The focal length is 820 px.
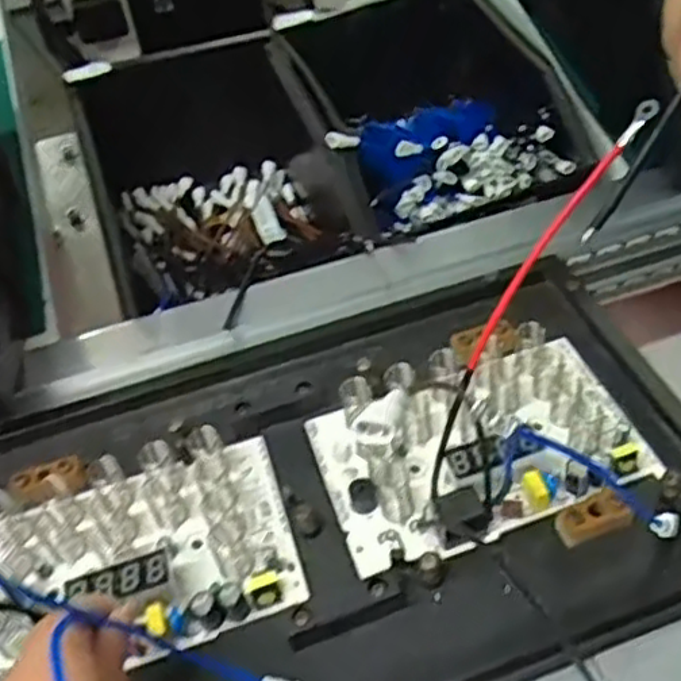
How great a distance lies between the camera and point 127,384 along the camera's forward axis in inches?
16.49

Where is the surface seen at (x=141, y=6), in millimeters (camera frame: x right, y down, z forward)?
(-572, -961, 2351)

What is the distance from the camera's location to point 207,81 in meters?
0.633

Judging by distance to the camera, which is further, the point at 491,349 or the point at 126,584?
the point at 491,349

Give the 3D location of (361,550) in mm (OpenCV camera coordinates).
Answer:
(9, 86, 342)

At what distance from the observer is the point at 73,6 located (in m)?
0.718

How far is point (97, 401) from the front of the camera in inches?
16.35

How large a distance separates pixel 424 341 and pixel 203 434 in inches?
5.02

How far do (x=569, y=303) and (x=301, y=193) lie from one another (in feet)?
0.940

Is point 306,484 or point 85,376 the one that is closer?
point 306,484

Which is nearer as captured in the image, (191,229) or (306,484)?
(306,484)

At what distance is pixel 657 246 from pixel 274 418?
24.4 cm

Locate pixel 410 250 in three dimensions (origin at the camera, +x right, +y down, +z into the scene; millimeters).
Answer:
(40, -51, 469)

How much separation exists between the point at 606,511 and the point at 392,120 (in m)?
0.437

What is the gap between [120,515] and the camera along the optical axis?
36.3cm

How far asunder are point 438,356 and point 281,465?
87mm

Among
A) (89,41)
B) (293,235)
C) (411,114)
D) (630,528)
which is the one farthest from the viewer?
(89,41)

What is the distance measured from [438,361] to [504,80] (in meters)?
0.358

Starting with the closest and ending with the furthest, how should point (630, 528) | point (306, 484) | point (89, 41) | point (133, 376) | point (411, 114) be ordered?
1. point (630, 528)
2. point (306, 484)
3. point (133, 376)
4. point (411, 114)
5. point (89, 41)

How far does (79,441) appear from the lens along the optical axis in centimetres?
40.6

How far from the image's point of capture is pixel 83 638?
24.3 cm

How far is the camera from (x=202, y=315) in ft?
1.442

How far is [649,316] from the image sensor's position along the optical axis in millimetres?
583
